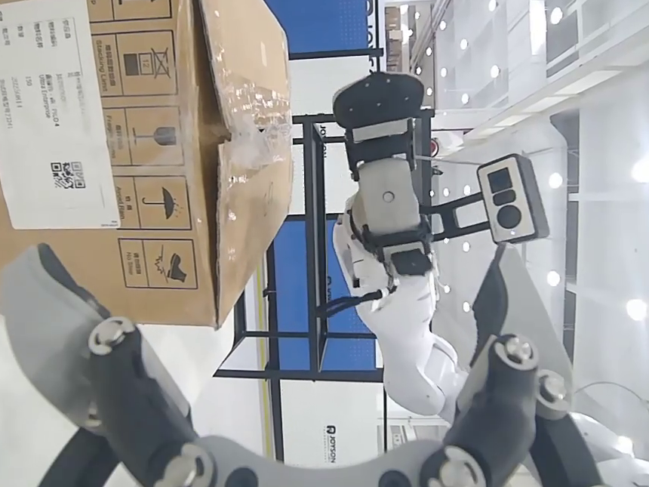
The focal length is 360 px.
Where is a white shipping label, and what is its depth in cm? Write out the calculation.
Pixel: (42, 118)
Edge pixels: (26, 0), (61, 228)
Apparent size = sqrt((61 - 26)^2 + (228 - 0)^2) = 231 px
Actual size ≈ 12.7 cm
Distance from the camera = focal length * actual size / apparent size = 360 * 12.7 / 231 = 19.8 cm
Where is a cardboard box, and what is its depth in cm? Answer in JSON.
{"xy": [84, 130], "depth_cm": 19.8}
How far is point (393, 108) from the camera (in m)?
0.240
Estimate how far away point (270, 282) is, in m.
3.282
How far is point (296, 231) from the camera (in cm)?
315.0
